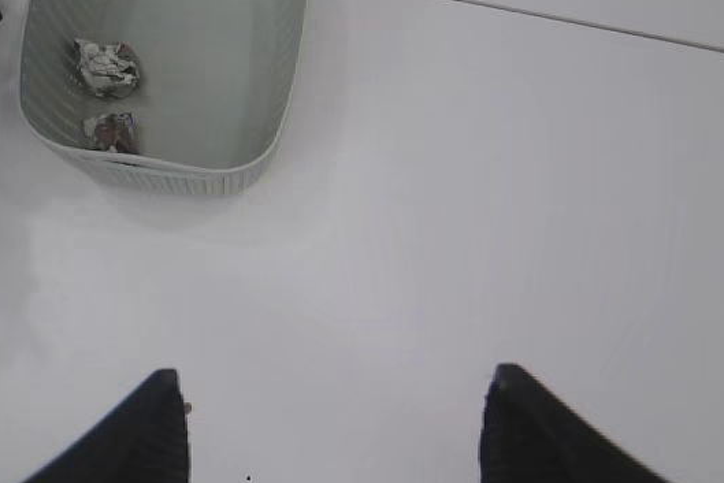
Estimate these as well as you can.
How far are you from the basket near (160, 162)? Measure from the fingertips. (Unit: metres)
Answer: 0.275 metres
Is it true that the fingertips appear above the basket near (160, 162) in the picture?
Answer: no
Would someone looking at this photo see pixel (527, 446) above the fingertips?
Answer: no
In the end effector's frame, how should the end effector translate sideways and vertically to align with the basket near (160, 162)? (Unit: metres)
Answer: 0.090 metres left / 0.038 metres down
